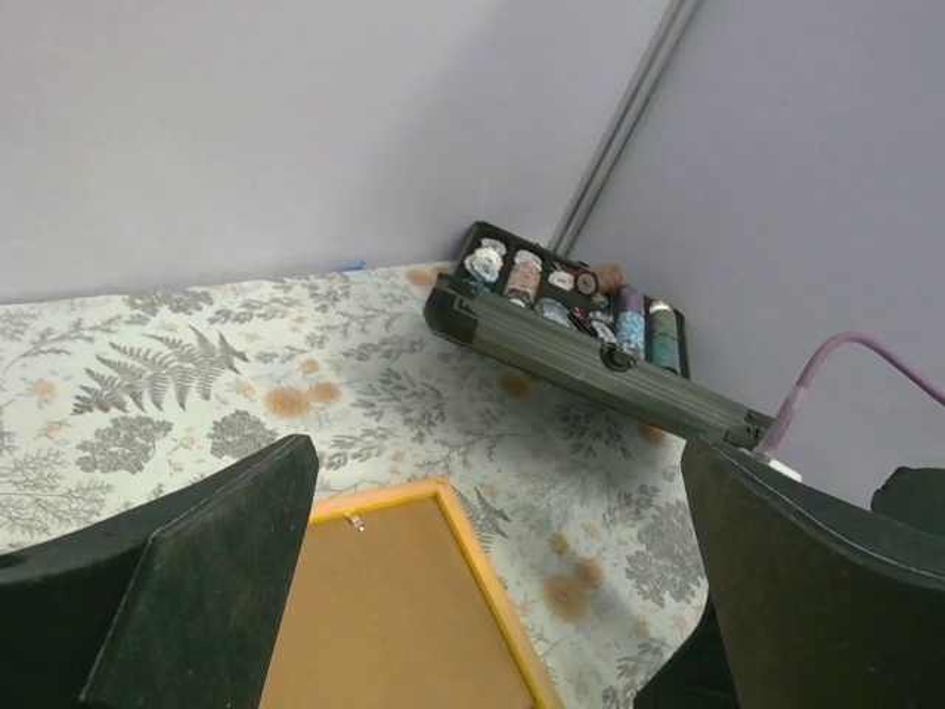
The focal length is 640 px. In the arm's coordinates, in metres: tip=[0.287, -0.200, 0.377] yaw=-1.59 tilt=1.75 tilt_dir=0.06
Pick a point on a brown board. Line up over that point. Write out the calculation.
Brown board: pixel (400, 635)
Spot straight below the gripper: below the image
Error right in the image ≈ 0.054 m
Error up in the image ≈ 0.138 m
Image right, in the arm's axes = (cos(yaw), sin(yaw)) = (cos(-1.59), sin(-1.59)) = (-0.019, -1.000)
Image up, in the arm's axes = (-sin(yaw), cos(yaw)) = (1.000, -0.019)
Move = error right × image right + error up × image up = 0.054 × (-0.019, -1.000) + 0.138 × (1.000, -0.019) = (0.137, -0.057) m
New position = tip + move = (0.287, -0.200) + (0.137, -0.057) = (0.424, -0.257) m
Distance to move = √(0.137² + (-0.057)²) = 0.148 m
Lined up already (within 0.02 m)? 0.148 ≥ 0.02, so no
